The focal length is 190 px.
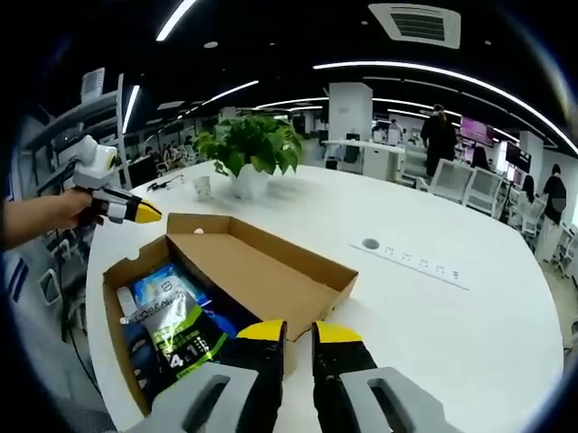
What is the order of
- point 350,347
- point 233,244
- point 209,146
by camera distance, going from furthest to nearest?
point 209,146 > point 233,244 > point 350,347

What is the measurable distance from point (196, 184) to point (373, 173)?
109.90 inches

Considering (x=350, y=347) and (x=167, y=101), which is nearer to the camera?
(x=350, y=347)

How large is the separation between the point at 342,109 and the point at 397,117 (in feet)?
6.440

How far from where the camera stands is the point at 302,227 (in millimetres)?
472

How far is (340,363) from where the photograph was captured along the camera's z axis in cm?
6.1

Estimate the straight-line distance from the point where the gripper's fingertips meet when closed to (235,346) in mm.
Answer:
70

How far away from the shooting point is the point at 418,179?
1.732 m

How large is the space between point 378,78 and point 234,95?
14.399ft

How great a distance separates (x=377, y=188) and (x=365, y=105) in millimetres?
5299

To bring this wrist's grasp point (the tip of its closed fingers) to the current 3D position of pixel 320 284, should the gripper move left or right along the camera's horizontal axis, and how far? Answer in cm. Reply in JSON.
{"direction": "right", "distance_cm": 2.4}

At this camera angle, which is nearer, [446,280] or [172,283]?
[172,283]

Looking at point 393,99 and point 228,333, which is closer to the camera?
point 228,333

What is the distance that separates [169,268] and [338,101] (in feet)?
19.197

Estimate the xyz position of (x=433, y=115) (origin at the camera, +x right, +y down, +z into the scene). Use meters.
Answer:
(1.779, -1.528, 1.661)

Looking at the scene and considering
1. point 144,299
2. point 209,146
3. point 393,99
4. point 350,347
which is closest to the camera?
point 350,347

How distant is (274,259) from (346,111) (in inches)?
222.23

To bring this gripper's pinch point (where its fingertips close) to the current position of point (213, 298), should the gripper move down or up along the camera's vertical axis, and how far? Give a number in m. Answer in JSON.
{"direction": "down", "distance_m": 0.029}

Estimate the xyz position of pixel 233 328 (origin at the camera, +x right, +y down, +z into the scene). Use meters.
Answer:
(-0.071, 0.108, 0.184)

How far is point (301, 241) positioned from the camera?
42.3cm

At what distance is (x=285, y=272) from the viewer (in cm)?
29.6

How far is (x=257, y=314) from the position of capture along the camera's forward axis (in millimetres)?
168

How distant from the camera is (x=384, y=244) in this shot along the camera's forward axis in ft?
1.317

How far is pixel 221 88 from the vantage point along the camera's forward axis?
4.086 meters

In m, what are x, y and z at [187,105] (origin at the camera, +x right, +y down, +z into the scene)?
(-3.523, -4.036, 4.362)

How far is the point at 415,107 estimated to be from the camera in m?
4.258

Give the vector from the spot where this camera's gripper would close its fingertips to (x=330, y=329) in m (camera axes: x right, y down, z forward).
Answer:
(0.006, -0.004, -0.038)
